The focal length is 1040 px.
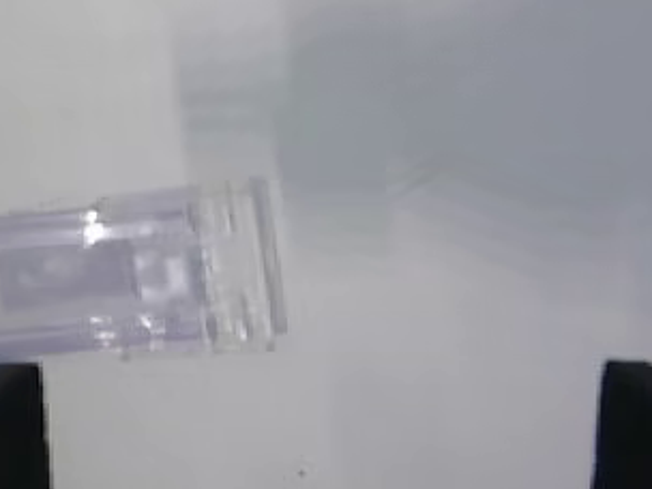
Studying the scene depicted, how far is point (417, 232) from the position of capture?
23.7 centimetres

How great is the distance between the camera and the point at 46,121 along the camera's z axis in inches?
8.92

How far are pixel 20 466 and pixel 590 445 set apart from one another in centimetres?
17.6

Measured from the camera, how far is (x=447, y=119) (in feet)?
0.749

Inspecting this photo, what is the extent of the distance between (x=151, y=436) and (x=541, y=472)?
95 millimetres

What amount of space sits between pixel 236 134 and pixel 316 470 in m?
0.086

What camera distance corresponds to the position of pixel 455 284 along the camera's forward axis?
0.241 meters

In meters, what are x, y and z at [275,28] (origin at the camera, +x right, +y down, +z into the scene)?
(-0.011, -0.046, 0.221)

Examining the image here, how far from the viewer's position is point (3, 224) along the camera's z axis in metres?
0.234

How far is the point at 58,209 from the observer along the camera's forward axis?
233mm

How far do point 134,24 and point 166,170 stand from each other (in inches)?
1.27

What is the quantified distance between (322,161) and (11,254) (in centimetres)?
7.3

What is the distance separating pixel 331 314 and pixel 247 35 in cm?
6.7

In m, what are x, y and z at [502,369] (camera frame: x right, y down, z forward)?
(0.042, 0.030, 0.249)

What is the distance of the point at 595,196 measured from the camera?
23.5 centimetres

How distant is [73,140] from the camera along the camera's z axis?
22.8 centimetres

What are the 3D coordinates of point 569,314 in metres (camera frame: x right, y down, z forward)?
(0.057, 0.016, 0.244)

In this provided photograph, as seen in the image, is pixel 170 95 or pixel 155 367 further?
pixel 155 367

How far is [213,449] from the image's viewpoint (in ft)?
0.834

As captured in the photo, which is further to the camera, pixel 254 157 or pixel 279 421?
pixel 279 421

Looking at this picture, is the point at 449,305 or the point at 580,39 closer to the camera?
the point at 580,39
